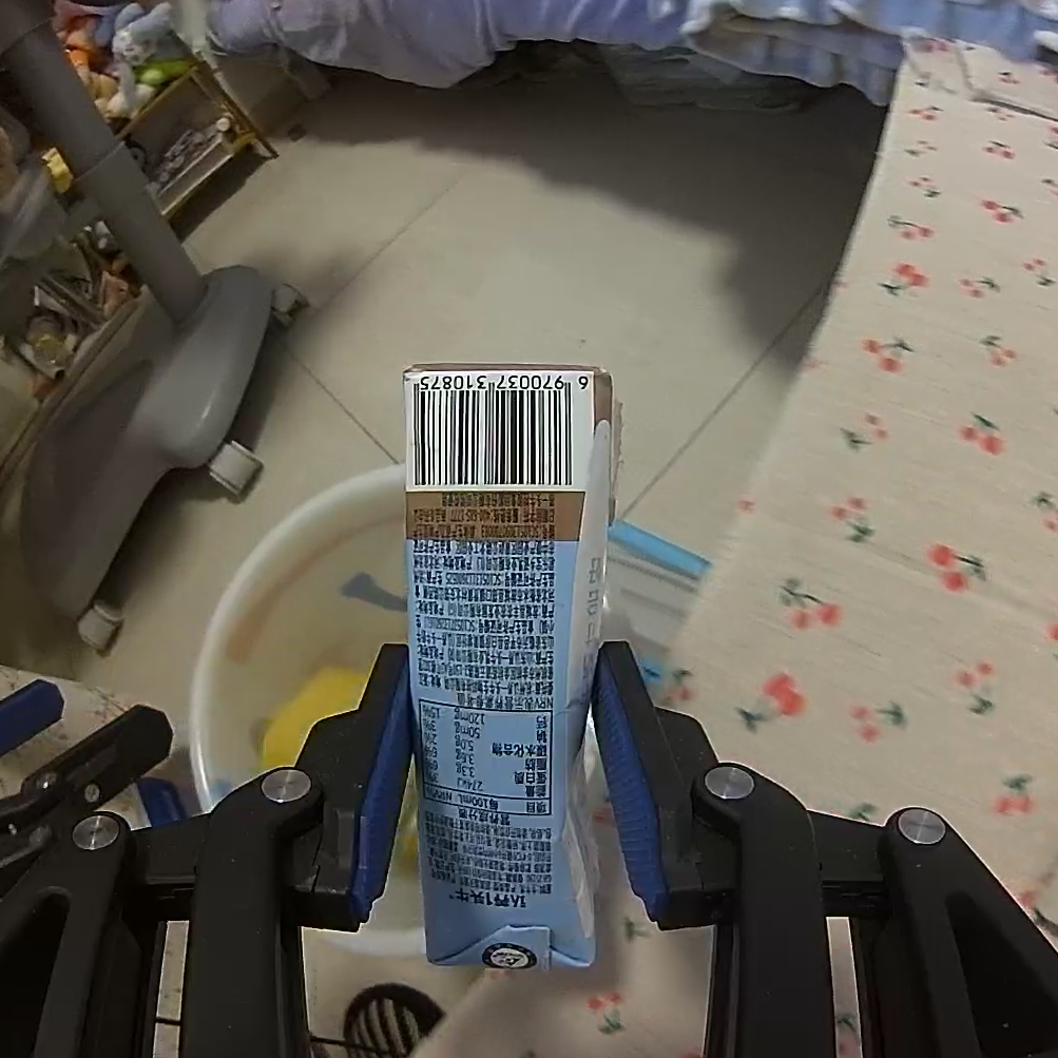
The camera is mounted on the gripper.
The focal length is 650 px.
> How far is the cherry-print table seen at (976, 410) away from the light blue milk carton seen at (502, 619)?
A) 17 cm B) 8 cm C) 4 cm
A
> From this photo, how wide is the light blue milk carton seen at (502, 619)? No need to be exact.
3 cm
